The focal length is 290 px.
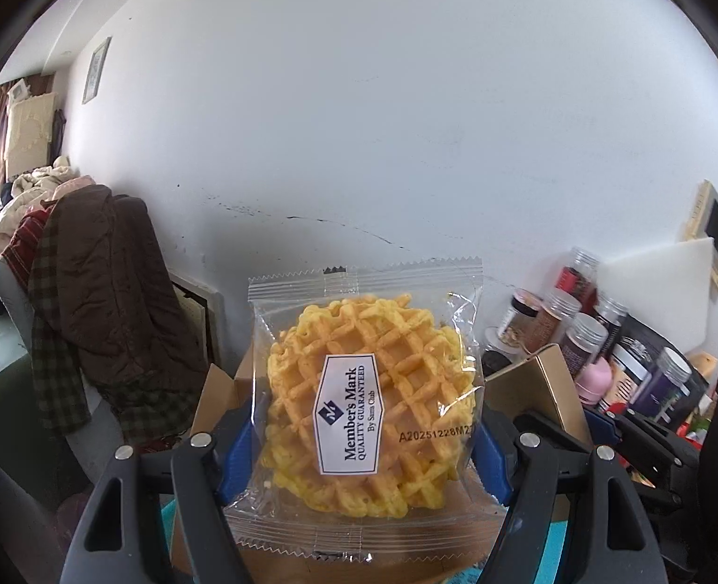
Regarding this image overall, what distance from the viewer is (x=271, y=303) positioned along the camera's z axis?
11.6 cm

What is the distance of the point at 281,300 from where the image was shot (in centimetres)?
11.5

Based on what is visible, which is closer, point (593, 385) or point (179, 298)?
point (593, 385)

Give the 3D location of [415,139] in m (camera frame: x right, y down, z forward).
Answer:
(0.097, -0.266, 0.446)

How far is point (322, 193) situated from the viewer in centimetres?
54.5

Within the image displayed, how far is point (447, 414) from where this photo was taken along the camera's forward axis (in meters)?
0.081

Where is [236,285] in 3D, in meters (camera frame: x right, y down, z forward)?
(-0.330, -0.019, 0.726)

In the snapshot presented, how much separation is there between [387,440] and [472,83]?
528mm

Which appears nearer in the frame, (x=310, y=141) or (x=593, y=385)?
(x=593, y=385)

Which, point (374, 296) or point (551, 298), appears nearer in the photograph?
point (374, 296)

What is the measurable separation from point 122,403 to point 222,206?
1.811 ft

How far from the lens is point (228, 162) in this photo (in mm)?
597

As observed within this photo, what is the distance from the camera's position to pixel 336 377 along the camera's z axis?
0.281ft

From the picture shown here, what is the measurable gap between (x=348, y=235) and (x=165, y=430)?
62.5cm

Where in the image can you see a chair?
(15,309)

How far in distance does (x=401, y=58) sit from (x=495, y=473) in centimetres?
57.6

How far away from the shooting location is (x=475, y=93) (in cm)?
37.5

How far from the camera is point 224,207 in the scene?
2.125 ft

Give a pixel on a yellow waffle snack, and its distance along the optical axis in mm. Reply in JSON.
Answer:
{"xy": [364, 410], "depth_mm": 80}
